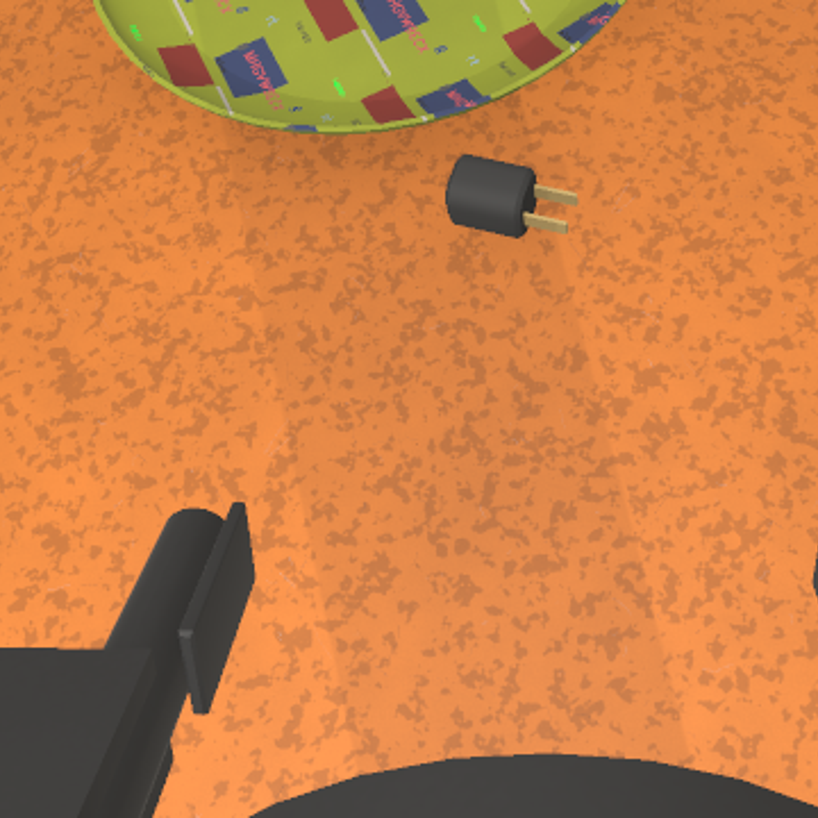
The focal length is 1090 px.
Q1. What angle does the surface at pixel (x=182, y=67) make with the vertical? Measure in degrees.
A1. 65 deg

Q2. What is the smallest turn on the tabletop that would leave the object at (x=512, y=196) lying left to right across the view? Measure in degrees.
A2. 20 deg

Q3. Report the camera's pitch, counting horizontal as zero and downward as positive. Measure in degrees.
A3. 64 deg

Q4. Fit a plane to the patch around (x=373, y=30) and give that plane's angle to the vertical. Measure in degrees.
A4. 90 deg

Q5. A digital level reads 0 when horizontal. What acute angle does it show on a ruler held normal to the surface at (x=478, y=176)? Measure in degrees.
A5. 89 deg

